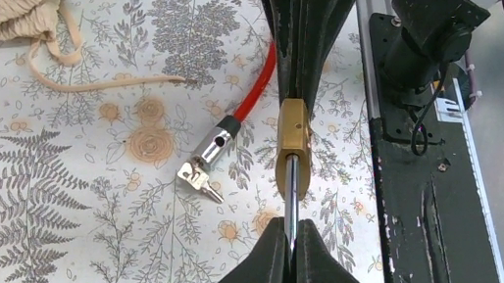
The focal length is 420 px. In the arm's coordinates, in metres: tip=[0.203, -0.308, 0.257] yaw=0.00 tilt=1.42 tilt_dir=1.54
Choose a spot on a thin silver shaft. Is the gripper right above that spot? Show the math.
Thin silver shaft: pixel (292, 163)
Where the gripper would land: (293, 225)
Error right in the picture ≈ -0.004 m
Error up in the picture ≈ 0.015 m
Picture right, in the arm's axes = (cos(yaw), sin(yaw)) = (cos(0.00), sin(0.00)) = (1.000, 0.000)
Picture up, in the arm's axes = (-sin(yaw), cos(yaw)) = (0.000, 1.000)
Move = error right × picture right + error up × picture up = -0.004 × (1.000, 0.000) + 0.015 × (0.000, 1.000) = (-0.004, 0.015) m
Goal = tip + move = (0.203, -0.308) + (-0.004, 0.015) = (0.199, -0.293) m
Length of the move = √((-0.004)² + 0.015²) = 0.016 m
Lined up (within 0.02 m)? 0.016 < 0.02, so yes
